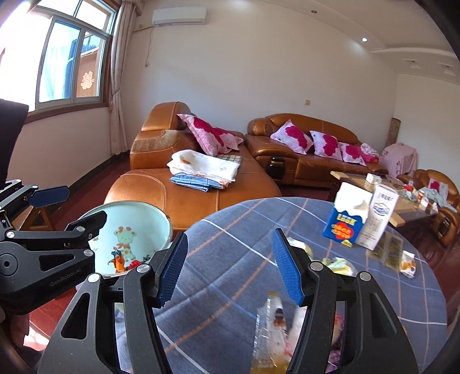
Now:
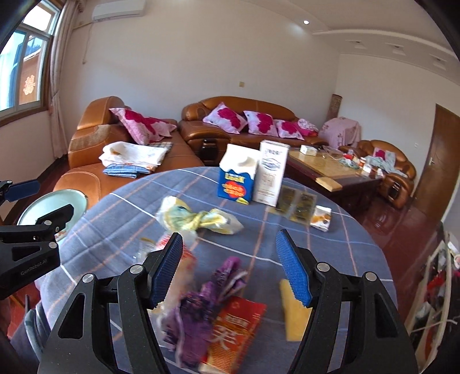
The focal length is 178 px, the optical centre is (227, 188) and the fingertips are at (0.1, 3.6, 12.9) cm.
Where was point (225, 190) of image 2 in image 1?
[333, 230]
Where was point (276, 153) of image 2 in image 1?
[388, 199]
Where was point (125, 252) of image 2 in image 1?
[239, 304]
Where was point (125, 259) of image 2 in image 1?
[241, 313]
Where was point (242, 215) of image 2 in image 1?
[349, 260]
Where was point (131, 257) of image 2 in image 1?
[249, 312]
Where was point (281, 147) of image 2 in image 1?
[392, 193]
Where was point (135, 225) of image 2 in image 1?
[246, 269]
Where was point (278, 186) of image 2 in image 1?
[381, 231]
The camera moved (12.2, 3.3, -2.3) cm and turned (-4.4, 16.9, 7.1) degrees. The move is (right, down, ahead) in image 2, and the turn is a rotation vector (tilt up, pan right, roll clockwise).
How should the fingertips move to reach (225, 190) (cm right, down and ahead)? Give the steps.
In image 1: (333, 230)
Lens distortion: too large to triangulate
Estimated depth ≈ 37.2 cm
Right of the camera ≈ -0.4 cm
Down from the camera ≈ 0.2 cm
Offset = (right, down, depth) - fingertips = (-0.4, 0.2, 37.2) - (0.1, 3.6, 12.9) = (-0.5, -3.4, 24.3) cm
Between the fingers? no
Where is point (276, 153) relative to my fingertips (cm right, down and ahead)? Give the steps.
In image 1: (388, 199)
Lens distortion: too large to triangulate
Estimated depth ≈ 32.4 cm
Right of the camera ≈ 9.3 cm
Down from the camera ≈ -6.7 cm
Offset = (right, down, depth) - fingertips = (9.3, -6.7, 32.4) - (0.1, 3.6, 12.9) = (9.2, -10.3, 19.5) cm
Between the fingers? no
